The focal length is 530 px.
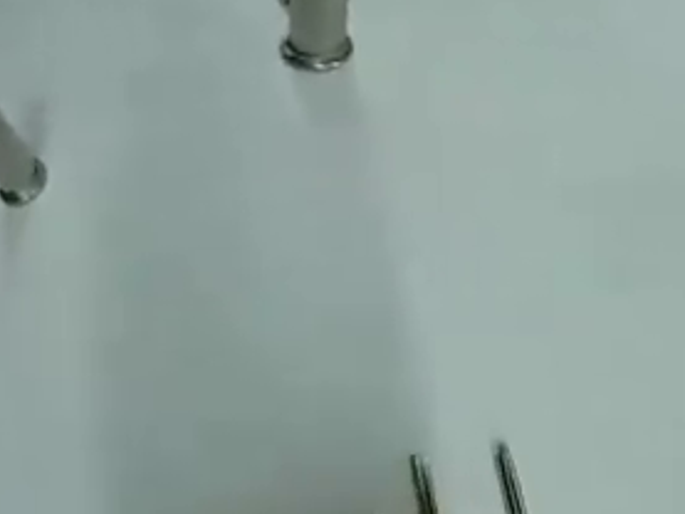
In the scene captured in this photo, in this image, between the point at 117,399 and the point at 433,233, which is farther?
the point at 433,233

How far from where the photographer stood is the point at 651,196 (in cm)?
17.4

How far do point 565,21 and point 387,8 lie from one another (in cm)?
8.8

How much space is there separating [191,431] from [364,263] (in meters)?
0.066

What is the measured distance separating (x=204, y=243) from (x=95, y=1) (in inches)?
6.14

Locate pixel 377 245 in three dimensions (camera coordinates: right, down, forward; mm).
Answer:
(10, -3, 152)

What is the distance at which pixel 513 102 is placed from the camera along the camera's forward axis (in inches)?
7.34

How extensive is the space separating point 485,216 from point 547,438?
0.070m

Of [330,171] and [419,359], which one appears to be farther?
[330,171]

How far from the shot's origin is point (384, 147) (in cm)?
17.0

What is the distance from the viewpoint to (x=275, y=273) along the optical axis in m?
0.146

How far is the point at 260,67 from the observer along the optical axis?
185mm

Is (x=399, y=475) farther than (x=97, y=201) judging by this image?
No

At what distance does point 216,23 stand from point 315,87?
58 millimetres

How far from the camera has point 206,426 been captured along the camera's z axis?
125mm

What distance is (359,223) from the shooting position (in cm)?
15.5

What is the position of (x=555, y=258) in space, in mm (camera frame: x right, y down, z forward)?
(66, -2, 155)

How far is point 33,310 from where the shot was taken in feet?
0.447

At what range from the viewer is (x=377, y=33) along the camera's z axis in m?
0.198

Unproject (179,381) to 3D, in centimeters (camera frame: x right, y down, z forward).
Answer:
(-4.3, 3.1, 13.0)

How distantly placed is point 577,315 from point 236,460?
0.107m
